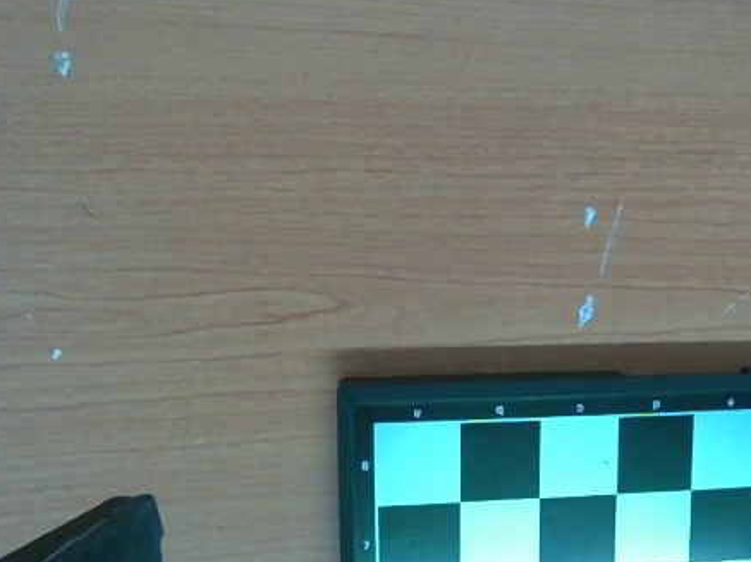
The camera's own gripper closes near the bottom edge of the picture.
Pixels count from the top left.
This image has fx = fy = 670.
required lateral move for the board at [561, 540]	right
